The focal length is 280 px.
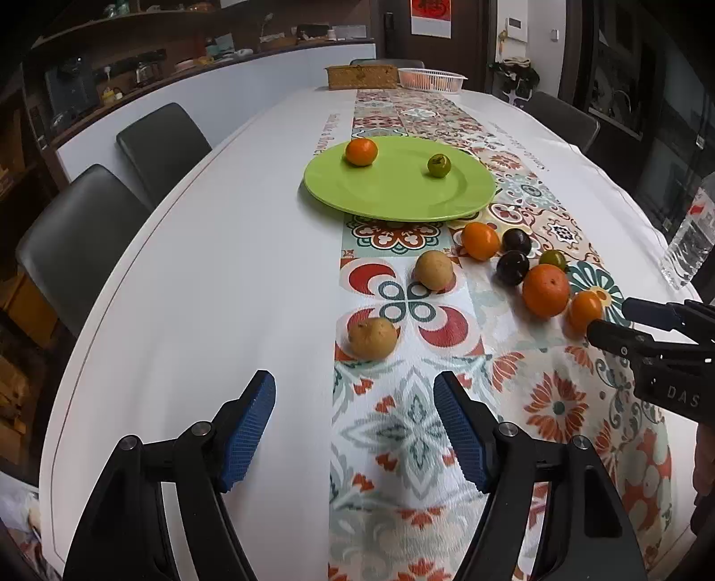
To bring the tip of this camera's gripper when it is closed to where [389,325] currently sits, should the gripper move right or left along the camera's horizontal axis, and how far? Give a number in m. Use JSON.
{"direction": "right", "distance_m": 0.021}

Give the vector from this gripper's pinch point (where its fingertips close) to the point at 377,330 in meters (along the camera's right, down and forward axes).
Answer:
(0.013, -0.019, 0.027)

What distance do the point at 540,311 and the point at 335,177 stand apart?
0.253 m

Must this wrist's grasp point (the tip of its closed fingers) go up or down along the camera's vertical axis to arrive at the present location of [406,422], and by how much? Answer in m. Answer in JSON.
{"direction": "down", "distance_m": 0.034}

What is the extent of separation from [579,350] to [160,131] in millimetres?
1210

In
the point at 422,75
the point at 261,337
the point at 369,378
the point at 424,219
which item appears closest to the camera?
the point at 369,378

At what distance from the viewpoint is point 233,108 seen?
1230 millimetres

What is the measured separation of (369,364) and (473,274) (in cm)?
11.5

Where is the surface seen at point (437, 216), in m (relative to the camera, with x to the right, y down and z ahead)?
(0.072, -0.076, 0.223)

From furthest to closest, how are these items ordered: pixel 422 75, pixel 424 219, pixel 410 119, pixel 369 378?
pixel 422 75, pixel 410 119, pixel 424 219, pixel 369 378

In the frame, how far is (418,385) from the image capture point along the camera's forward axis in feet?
0.523

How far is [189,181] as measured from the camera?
0.374 metres

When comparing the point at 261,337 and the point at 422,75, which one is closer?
the point at 261,337

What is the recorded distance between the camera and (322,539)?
0.106 m

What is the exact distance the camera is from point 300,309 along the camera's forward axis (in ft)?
0.654

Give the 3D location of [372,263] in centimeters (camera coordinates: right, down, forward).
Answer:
(1.5, -3.3, 22.3)

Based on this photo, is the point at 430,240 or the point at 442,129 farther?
the point at 442,129

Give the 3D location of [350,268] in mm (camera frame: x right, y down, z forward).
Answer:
(-3, -29, 221)

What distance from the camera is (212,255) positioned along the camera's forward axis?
246 mm

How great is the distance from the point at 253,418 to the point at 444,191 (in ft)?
0.938

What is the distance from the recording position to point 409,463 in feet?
0.432

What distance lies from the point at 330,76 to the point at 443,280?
101.1 cm

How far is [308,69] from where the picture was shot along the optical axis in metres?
1.350

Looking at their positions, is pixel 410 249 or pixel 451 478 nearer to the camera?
pixel 451 478

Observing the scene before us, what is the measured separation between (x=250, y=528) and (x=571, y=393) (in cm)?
22.4

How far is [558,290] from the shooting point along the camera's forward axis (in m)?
0.157

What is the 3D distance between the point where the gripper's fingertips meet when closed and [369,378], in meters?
0.037
